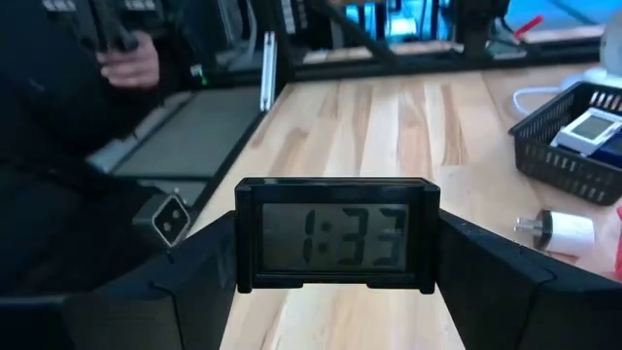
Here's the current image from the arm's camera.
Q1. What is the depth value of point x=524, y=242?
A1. 28.5 cm

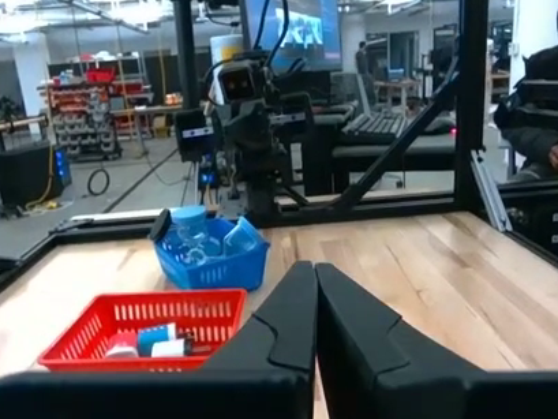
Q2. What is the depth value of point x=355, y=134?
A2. 108.3 cm

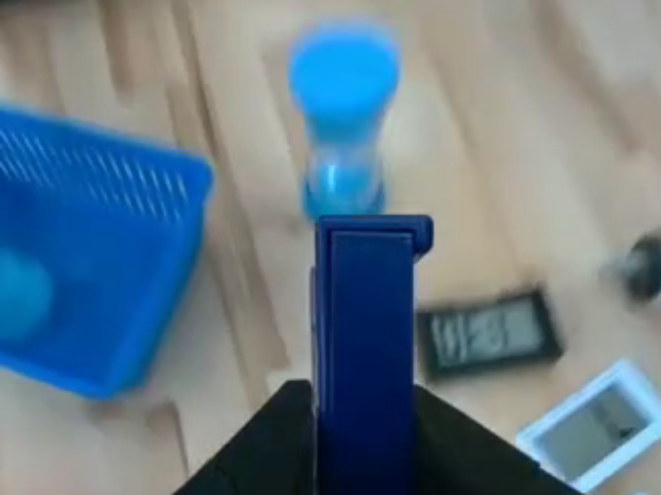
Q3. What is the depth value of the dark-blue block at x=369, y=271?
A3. 8.7 cm

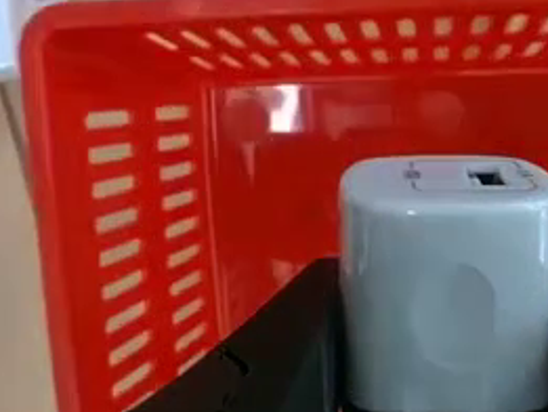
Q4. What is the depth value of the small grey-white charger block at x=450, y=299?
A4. 8.0 cm

